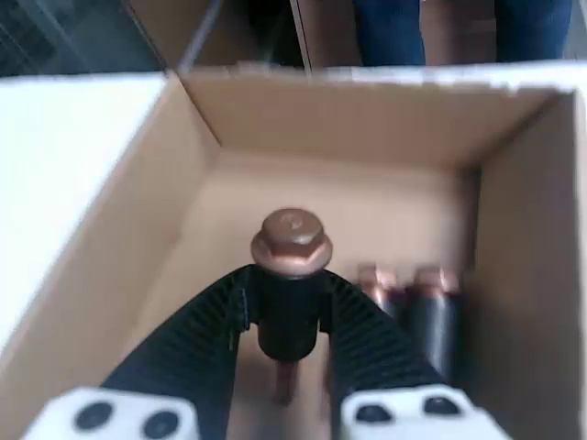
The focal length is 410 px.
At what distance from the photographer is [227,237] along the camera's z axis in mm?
208

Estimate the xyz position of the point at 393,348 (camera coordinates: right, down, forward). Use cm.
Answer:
(2.1, 3.0, 9.6)

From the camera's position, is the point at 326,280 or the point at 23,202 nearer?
the point at 326,280

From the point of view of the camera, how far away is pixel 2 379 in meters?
0.134

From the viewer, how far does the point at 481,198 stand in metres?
0.191

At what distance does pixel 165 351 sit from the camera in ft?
0.311

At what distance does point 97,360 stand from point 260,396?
69 millimetres

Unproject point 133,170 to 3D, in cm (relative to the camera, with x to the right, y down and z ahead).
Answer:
(-7.3, -2.2, 18.1)

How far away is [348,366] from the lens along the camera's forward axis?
9.0 centimetres

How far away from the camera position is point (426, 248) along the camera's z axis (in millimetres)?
186

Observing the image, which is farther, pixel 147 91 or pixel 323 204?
pixel 147 91

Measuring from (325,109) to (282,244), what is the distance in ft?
0.320

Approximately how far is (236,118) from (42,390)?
5.64 inches

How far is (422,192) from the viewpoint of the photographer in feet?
0.661

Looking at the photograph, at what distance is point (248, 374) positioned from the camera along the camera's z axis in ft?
0.557

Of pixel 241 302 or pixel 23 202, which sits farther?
pixel 23 202

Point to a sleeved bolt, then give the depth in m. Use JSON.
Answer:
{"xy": [289, 266], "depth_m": 0.116}

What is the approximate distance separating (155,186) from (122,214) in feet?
0.076
